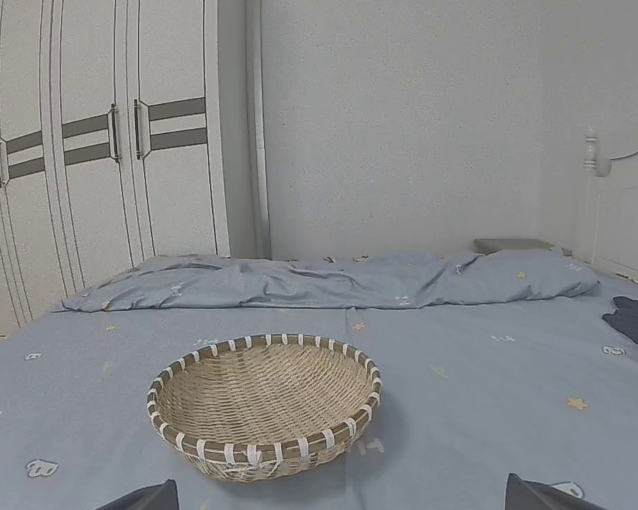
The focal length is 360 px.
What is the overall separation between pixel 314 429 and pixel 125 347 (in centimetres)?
49.1

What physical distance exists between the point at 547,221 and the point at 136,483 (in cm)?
210.1

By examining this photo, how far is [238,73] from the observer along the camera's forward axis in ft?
5.345

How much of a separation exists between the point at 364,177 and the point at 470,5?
1145 mm

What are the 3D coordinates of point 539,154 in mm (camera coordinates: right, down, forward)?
(1242, -612, 1836)

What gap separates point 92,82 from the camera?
4.327 feet

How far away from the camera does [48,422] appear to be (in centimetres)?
43.1

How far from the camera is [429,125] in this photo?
1.827 meters

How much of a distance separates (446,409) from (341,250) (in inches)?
60.13

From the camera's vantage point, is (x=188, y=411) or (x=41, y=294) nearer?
(x=188, y=411)

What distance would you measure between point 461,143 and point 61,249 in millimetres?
2033

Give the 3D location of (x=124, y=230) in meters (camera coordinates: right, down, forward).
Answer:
(-0.820, -0.121, 1.434)

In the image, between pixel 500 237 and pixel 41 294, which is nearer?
pixel 41 294

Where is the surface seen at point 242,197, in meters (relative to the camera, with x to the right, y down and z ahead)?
(-0.357, -0.272, 1.690)

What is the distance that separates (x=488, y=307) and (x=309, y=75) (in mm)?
1503

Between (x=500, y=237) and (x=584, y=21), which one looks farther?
(x=500, y=237)

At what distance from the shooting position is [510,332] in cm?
68.1

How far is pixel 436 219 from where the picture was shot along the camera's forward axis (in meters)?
1.903

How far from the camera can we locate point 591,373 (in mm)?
492

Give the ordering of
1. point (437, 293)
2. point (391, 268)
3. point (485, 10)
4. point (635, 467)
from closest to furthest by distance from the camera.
point (635, 467), point (437, 293), point (391, 268), point (485, 10)

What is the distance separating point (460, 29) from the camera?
1720 mm

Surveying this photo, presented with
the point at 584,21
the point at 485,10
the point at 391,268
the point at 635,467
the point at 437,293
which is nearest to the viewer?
the point at 635,467

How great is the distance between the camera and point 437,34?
5.693 feet
